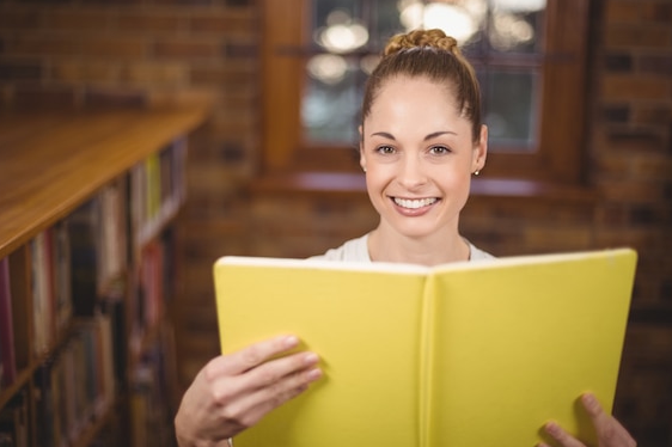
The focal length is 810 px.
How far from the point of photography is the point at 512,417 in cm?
110

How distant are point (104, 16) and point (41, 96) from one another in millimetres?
362

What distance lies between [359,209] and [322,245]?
188 mm

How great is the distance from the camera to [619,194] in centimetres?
281

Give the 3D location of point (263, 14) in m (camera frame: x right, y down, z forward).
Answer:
(-0.25, -0.73, 2.83)

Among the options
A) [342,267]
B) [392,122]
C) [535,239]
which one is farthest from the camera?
[535,239]

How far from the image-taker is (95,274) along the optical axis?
6.21 ft

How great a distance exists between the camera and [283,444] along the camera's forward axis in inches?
44.2

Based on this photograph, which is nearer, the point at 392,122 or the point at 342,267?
the point at 342,267

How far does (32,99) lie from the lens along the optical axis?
281 cm

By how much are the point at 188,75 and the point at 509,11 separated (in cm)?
115

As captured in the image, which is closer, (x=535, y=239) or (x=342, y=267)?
(x=342, y=267)

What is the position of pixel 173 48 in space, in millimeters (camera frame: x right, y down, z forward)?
(-561, -607, 2782)

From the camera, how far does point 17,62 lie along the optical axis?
2.79 metres

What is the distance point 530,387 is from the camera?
109cm

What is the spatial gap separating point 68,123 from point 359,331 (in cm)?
165

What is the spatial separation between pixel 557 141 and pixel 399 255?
1.75 metres

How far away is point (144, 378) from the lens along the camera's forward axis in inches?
96.9

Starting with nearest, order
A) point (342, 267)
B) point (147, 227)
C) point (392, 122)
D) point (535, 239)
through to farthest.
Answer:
point (342, 267), point (392, 122), point (147, 227), point (535, 239)

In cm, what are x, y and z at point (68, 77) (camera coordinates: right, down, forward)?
(-93, -51, 279)

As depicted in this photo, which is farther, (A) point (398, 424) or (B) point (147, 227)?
(B) point (147, 227)

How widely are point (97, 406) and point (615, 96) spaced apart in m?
1.94

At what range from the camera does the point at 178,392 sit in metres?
2.90
